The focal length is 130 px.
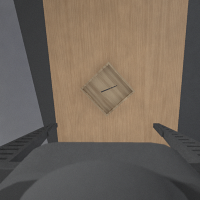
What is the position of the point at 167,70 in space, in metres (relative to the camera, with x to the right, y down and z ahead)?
(0.207, -0.091, 0.400)

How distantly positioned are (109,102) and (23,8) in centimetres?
36.9

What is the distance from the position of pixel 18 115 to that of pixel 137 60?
69.7 cm

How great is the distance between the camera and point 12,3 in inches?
32.63

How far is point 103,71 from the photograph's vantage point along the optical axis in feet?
1.34

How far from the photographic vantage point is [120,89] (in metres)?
0.42

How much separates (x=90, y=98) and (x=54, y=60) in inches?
6.22

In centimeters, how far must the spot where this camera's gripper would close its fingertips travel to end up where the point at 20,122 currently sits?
76.1

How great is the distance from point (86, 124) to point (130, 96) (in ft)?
0.56

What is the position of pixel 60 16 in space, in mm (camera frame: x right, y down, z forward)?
(-112, -238, 386)

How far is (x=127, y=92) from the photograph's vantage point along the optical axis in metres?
0.42

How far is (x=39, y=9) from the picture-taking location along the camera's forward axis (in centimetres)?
38.6

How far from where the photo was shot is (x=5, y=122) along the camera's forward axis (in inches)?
25.82

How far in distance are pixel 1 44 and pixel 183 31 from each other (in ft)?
2.67

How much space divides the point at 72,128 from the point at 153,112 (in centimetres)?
27.6

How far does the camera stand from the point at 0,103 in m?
0.64

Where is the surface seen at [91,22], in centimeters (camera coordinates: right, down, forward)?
(-2.4, -22.4, 38.4)

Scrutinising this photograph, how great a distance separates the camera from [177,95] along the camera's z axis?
413 mm

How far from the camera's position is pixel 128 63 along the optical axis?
40.2cm
